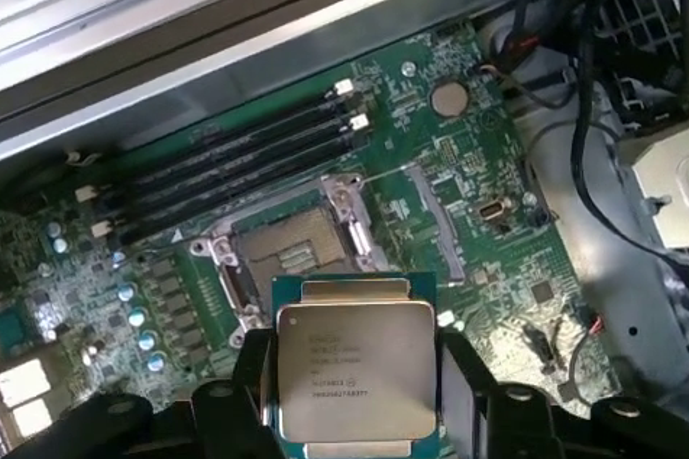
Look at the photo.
Q: how wide the coin battery is? (Unit: cm)
A: Best guess: 2.0 centimetres.
Q: Which sits closer to the camera, the coin battery or the cpu, in this frame?
A: The cpu, it seems.
Q: In this picture, how far from the camera is the socket? (Unit: cm)
A: Looks like 31.5 centimetres.
Q: What's the camera's distance to the green motherboard? (Unit: cm)
A: The green motherboard sits about 32.7 centimetres away.
